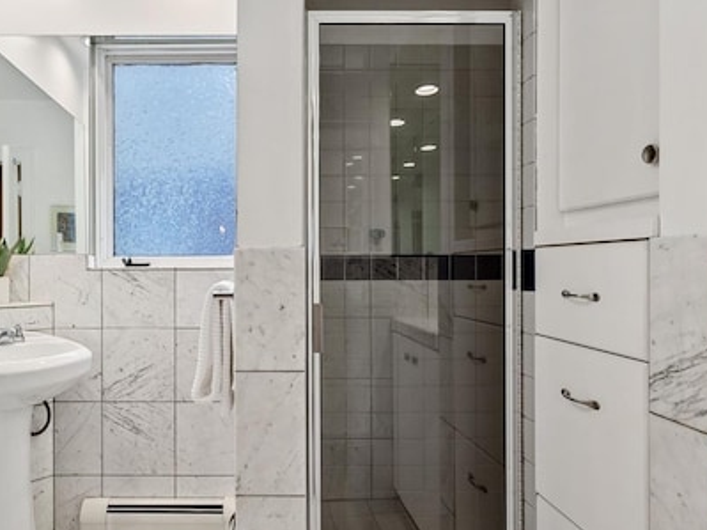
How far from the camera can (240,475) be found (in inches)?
69.5

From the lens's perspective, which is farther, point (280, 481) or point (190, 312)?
point (190, 312)

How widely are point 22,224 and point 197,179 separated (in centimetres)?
77

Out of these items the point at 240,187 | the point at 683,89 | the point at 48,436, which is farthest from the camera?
the point at 48,436

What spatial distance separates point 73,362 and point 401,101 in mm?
1527

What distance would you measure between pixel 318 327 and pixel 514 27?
3.44 ft

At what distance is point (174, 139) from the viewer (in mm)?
3043

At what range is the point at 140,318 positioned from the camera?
2.83m

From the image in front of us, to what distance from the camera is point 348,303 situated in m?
1.94

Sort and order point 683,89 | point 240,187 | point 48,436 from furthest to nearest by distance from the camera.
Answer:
point 48,436, point 240,187, point 683,89

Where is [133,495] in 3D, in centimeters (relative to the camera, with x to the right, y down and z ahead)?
(-95, 100, 284)

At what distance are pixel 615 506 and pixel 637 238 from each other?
0.56 m

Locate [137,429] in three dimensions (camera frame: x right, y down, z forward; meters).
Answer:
(-0.93, 0.71, 2.84)

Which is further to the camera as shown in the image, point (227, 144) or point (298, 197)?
point (227, 144)

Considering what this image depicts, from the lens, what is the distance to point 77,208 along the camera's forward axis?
2.93 meters

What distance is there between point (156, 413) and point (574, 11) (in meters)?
2.23

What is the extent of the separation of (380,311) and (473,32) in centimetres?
87

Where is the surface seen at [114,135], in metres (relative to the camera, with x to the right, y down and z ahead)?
(-1.09, -0.59, 3.02)

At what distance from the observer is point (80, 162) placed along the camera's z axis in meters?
2.95

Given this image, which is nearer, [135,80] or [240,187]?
[240,187]

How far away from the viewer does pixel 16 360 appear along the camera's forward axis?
7.61 ft

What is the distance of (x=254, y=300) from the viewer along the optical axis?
1759mm

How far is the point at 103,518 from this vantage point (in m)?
2.75
